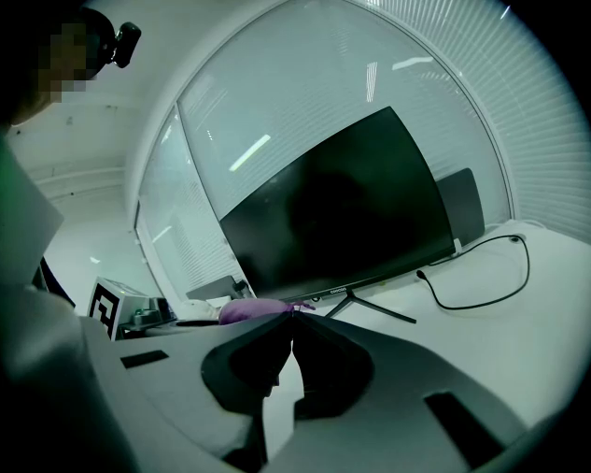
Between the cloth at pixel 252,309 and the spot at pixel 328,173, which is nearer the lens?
The cloth at pixel 252,309.
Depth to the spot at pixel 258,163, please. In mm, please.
About 542 millimeters.
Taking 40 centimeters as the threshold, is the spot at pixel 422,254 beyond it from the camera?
No.
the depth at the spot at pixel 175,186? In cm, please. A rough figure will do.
About 79 centimeters.
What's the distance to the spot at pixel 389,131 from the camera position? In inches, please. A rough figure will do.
About 9 inches.
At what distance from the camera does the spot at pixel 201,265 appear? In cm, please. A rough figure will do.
About 85 centimeters.
